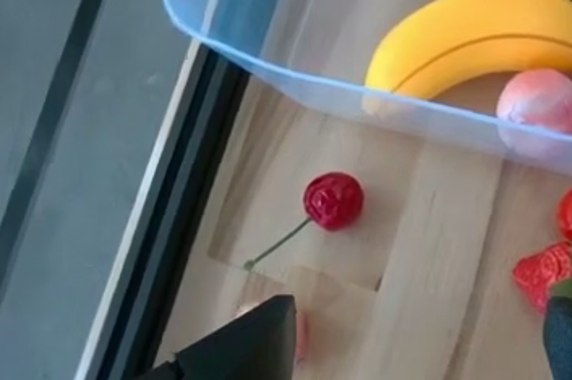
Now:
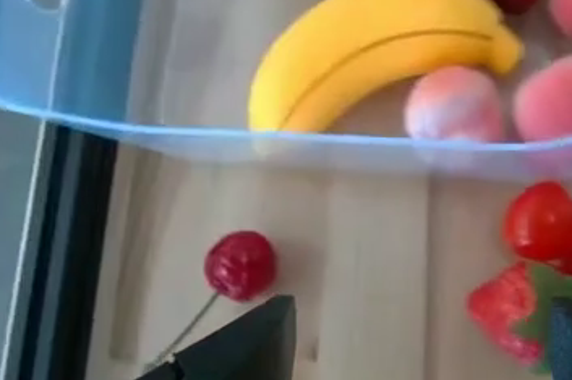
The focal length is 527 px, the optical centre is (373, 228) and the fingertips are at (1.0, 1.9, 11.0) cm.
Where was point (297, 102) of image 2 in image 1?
[410, 73]
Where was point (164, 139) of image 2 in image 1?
[288, 81]
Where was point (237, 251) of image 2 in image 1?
[333, 188]
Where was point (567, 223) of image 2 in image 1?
out of view
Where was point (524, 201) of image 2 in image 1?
out of view
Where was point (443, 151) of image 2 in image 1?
[523, 134]
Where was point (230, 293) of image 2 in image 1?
[321, 221]
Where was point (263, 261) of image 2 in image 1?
[352, 200]
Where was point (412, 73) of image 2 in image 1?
[511, 68]
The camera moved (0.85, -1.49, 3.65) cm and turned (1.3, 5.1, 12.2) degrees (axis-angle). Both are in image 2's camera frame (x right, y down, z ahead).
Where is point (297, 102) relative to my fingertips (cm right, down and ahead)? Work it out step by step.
Same point in image 1: (410, 73)
Lens distortion: small
Without the rotation = (410, 73) rotated by (-1.3, -5.1, -12.2) degrees = (331, 86)
Shift in x = 331 - 297 = 34 px
Pixels from centre = 331 - 373 = -42 px
Depth = (focal length * move right - pixels from centre * move ahead) / shift = (527 * 0.85 - (-42) * 3.65) / 34 = (447.95 - (-153.3)) / 34 = 601.25 / 34 = 17.7 cm
Right of the camera = (x - centre x) * depth / focal length = (297 - 373) * 17.7 / 527 = -2.6 cm
Down from the camera = (y - centre y) * depth / focal length = (102 - 228) * 17.7 / 527 = -4.2 cm
From the fingertips = (right, down, depth) - fingertips = (-2.6, -4.2, 17.7) - (1.0, 1.9, 11.0) = (-3.6, -6.1, 6.7) cm
Between the fingers? no
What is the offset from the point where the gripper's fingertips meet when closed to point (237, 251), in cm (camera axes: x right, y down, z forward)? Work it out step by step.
Same point in image 1: (333, 188)
Lens distortion: small
Without the rotation = (333, 188) rotated by (-1.3, -5.1, -12.2) degrees = (279, 214)
Shift in x = 279 - 237 = 42 px
Pixels from centre = 279 - 373 = -94 px
Depth = (focal length * move right - pixels from centre * move ahead) / shift = (527 * 0.85 - (-94) * 3.65) / 42 = (447.95 - (-343.1)) / 42 = 791.05 / 42 = 18.8 cm
Right of the camera = (x - centre x) * depth / focal length = (237 - 373) * 18.8 / 527 = -4.9 cm
Down from the camera = (y - centre y) * depth / focal length = (251 - 228) * 18.8 / 527 = 0.8 cm
From the fingertips = (right, down, depth) - fingertips = (-4.9, 0.8, 18.8) - (1.0, 1.9, 11.0) = (-5.9, -1.1, 7.8) cm
Between the fingers? no
